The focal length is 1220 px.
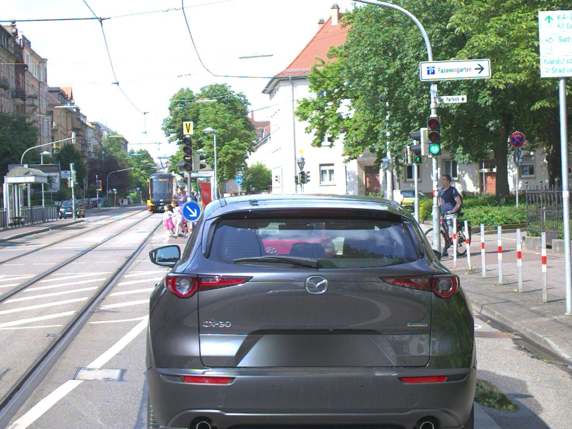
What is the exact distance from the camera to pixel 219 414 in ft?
19.9

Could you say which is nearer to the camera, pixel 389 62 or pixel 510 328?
pixel 510 328

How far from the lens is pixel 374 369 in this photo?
249 inches

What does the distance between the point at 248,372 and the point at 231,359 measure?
118 mm

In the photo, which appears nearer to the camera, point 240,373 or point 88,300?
point 240,373

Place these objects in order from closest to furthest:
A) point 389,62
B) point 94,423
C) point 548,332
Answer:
point 94,423 → point 548,332 → point 389,62

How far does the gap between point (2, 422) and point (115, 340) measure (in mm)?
4593

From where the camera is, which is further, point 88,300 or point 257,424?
point 88,300

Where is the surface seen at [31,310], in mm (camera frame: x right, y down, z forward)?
(-3390, 1264, 16293)

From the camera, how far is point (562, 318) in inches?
560

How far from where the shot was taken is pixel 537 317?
14.6m

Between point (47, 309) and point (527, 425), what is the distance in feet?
30.7

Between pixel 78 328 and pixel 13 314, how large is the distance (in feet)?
6.97

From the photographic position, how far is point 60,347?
12373mm

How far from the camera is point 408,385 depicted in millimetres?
6079

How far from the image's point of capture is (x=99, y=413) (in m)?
8.71

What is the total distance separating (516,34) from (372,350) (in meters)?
27.7

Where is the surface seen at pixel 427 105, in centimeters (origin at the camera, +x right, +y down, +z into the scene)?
(524, -400, 4523)

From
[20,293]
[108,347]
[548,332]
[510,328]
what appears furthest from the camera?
[20,293]

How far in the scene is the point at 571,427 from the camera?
8.28m

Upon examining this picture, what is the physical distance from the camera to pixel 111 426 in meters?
8.19

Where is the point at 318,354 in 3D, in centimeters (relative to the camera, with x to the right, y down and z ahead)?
(17, 70, 618)

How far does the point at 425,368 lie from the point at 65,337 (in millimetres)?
7791
